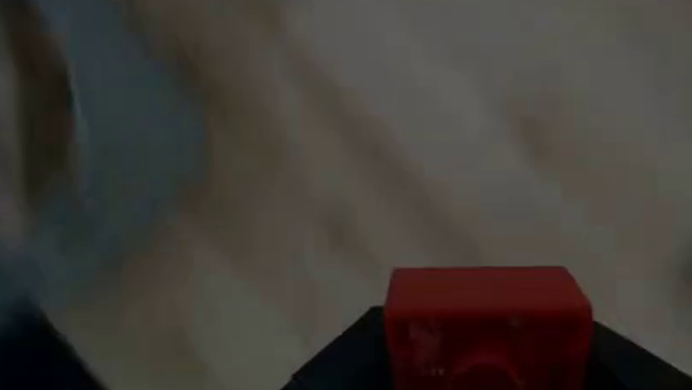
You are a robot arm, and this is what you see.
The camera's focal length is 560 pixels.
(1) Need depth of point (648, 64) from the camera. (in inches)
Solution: 8.1 in
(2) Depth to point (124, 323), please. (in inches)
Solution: 11.9 in
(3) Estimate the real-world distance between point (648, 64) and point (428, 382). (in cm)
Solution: 18.2 cm
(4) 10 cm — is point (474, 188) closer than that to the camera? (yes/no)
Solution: no
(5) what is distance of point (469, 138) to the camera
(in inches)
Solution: 9.2 in
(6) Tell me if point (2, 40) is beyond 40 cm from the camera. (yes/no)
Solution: no
